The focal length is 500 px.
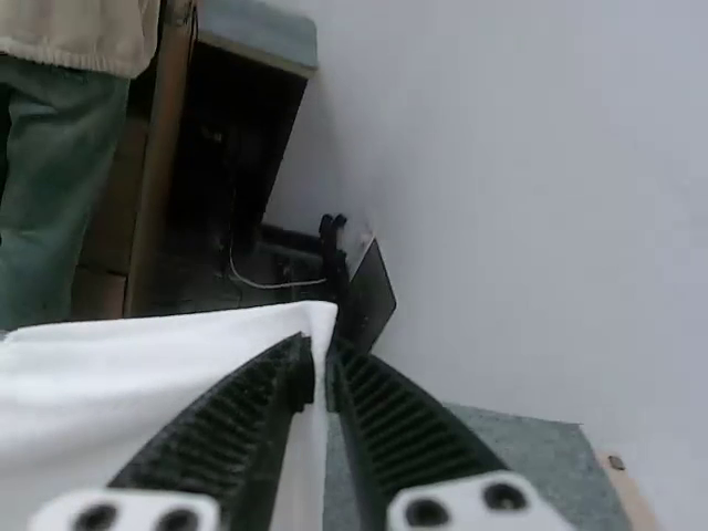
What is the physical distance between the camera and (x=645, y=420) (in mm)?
529

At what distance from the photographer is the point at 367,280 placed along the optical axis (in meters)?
1.322

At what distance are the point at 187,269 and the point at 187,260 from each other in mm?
36

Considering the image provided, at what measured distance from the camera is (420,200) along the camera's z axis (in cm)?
107.3

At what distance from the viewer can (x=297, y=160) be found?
141.9 cm

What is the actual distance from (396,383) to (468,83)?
2.973ft

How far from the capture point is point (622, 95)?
60.5 cm

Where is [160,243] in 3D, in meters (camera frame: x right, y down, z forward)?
(-0.548, -0.043, 1.476)

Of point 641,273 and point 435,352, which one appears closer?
point 641,273

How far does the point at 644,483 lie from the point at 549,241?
32.2 centimetres

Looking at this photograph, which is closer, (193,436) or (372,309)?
(193,436)

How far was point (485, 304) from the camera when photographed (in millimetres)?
839

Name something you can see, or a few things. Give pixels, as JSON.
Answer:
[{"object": "white shirt", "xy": [112, 387]}]

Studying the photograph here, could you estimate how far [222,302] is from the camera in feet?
4.584

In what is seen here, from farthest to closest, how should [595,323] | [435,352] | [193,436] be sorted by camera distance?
[435,352]
[595,323]
[193,436]

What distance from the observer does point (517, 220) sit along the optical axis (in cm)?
77.7

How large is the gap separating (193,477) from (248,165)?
4.709 feet

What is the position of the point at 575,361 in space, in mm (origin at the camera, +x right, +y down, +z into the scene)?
(287, 129, 636)
